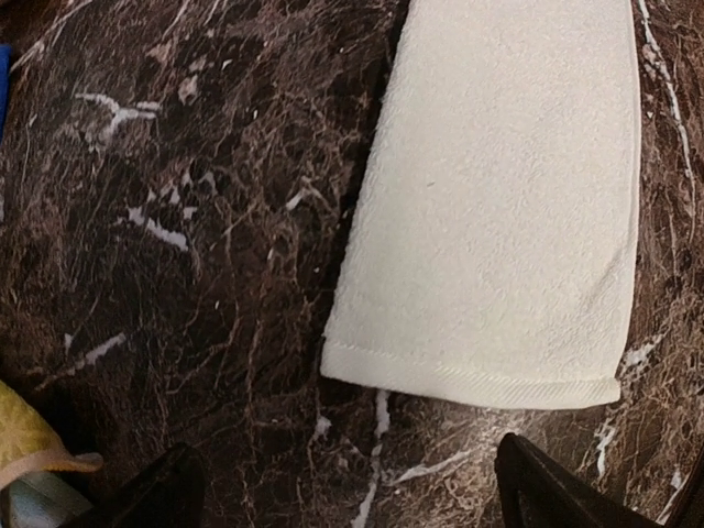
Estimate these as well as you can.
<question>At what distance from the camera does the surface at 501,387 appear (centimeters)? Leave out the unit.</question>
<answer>13.2</answer>
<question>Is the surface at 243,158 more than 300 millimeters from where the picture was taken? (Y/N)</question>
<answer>N.</answer>
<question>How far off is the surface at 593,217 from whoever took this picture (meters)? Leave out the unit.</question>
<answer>0.143</answer>
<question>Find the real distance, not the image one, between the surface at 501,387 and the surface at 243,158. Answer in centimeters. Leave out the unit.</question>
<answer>14.3</answer>
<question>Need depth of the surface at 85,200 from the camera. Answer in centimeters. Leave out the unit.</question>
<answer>16.3</answer>
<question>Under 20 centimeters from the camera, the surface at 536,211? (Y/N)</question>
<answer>Y.</answer>
